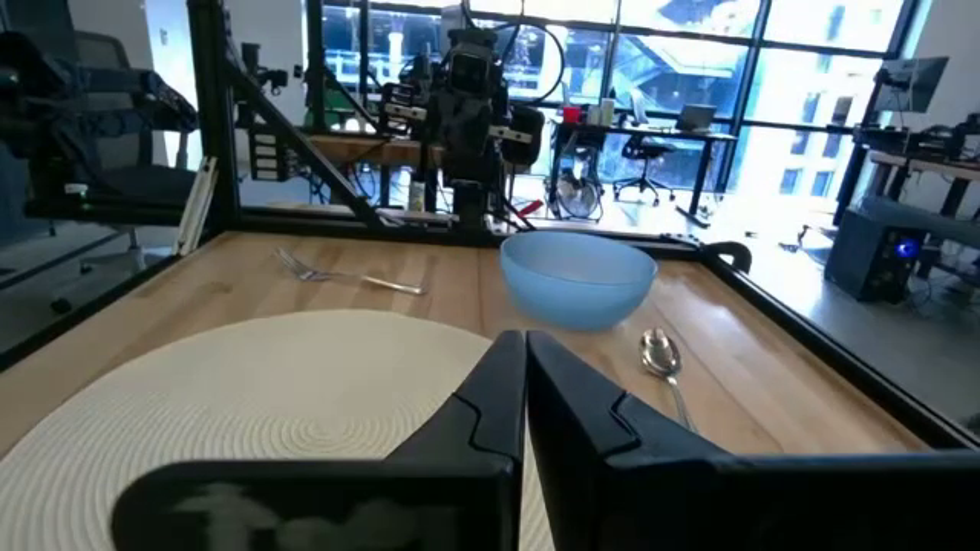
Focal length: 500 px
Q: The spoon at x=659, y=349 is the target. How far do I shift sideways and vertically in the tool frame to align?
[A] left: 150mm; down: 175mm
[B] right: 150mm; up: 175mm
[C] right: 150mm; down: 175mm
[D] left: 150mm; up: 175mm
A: [C] right: 150mm; down: 175mm
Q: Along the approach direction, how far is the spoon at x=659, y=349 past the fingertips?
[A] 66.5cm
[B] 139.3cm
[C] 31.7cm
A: [C] 31.7cm
